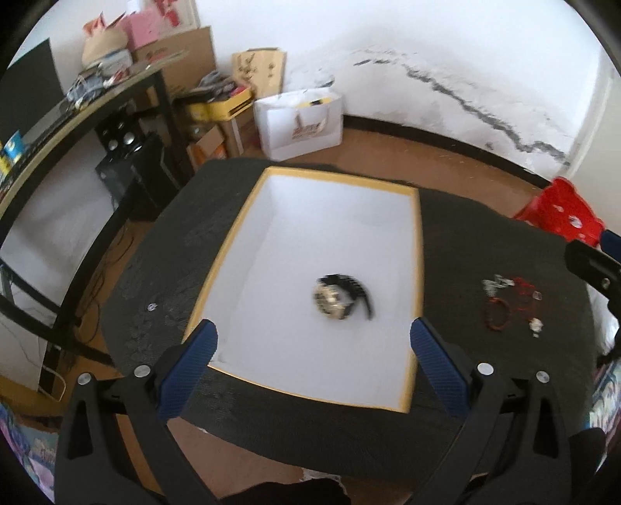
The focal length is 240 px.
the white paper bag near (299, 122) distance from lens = 110 cm
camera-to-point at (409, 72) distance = 105 cm
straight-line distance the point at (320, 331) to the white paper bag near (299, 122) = 110 cm
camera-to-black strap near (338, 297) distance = 31 cm
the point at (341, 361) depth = 31 cm
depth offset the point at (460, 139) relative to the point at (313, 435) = 103 cm
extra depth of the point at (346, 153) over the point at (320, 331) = 99 cm
